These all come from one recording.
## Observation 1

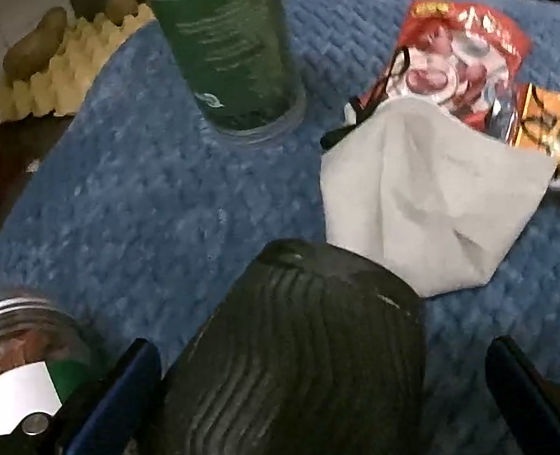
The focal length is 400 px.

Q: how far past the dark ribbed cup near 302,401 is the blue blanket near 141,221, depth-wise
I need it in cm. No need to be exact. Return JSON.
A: {"estimate_cm": 11}
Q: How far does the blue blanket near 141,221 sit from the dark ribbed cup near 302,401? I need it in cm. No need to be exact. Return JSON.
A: {"estimate_cm": 13}
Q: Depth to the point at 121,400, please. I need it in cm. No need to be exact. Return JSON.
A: {"estimate_cm": 8}
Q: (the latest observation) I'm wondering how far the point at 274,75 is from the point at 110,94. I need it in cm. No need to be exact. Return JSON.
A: {"estimate_cm": 16}
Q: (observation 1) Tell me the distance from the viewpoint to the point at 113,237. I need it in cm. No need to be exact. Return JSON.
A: {"estimate_cm": 18}
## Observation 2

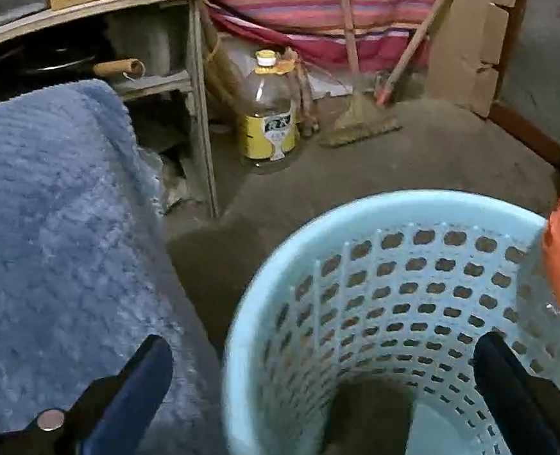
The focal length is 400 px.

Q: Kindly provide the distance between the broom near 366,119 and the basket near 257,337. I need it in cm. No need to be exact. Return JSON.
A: {"estimate_cm": 122}
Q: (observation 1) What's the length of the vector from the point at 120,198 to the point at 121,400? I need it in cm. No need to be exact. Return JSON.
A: {"estimate_cm": 14}
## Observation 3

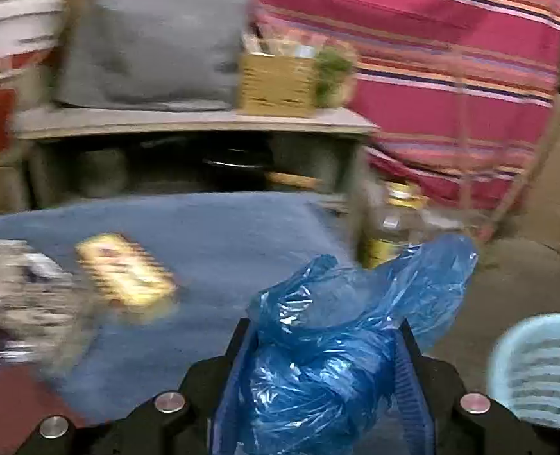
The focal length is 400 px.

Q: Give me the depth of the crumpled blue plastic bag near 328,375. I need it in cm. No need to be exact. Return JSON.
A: {"estimate_cm": 11}
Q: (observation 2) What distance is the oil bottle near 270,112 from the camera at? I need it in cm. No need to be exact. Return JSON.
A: {"estimate_cm": 102}
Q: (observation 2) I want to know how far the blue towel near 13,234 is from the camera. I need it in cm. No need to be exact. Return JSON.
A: {"estimate_cm": 20}
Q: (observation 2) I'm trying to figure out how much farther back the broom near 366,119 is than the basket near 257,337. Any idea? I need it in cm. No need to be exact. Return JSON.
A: {"estimate_cm": 111}
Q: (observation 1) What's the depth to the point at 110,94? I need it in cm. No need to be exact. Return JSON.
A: {"estimate_cm": 27}
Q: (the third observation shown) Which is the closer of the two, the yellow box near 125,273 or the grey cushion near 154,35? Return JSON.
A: {"estimate": "yellow box"}
